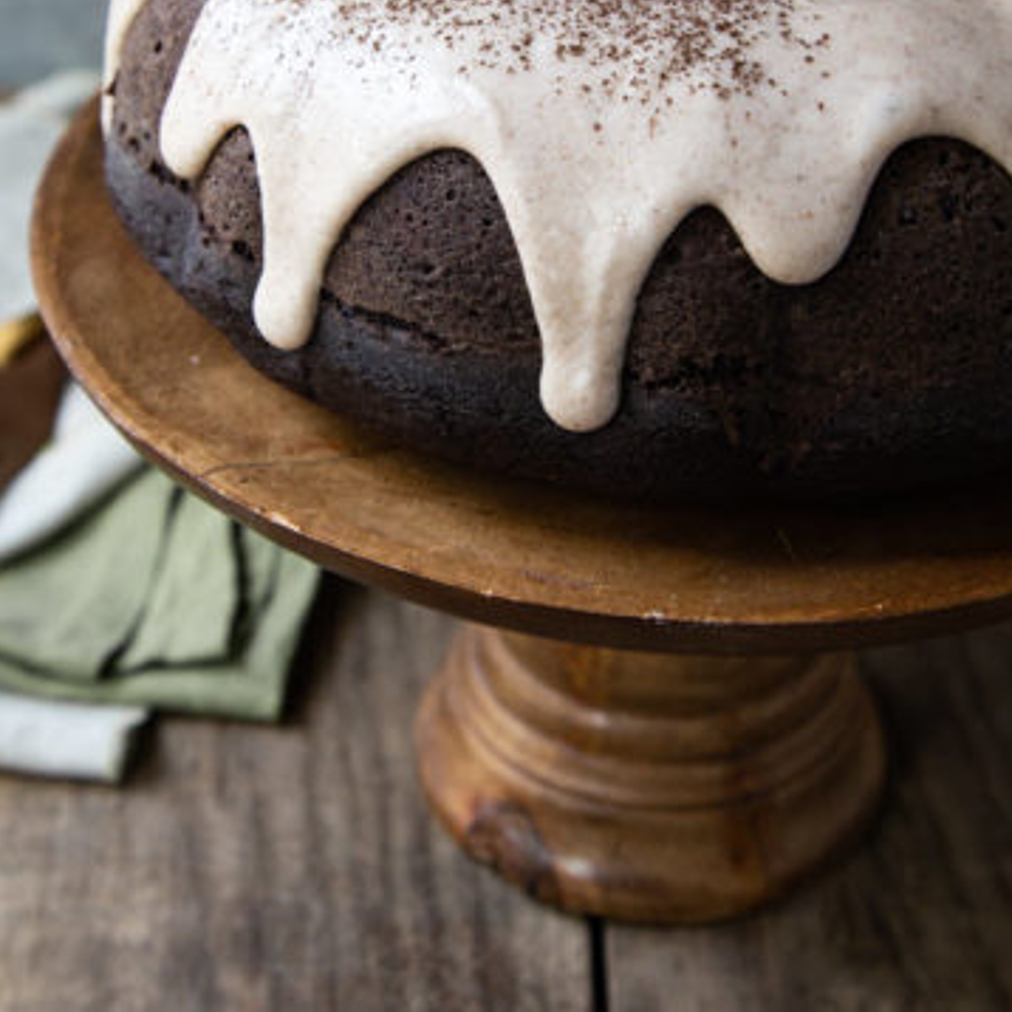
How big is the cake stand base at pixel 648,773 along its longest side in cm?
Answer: 11.3 centimetres.
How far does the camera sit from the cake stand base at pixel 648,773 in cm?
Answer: 69.4 centimetres.
